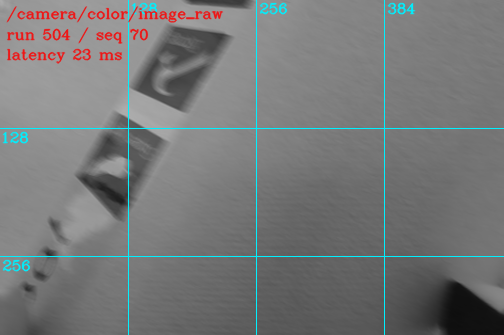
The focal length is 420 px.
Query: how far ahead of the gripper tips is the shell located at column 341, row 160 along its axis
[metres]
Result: 0.010
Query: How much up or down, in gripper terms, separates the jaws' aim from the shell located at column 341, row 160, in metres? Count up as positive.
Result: 0.032
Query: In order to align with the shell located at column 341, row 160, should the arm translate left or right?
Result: right
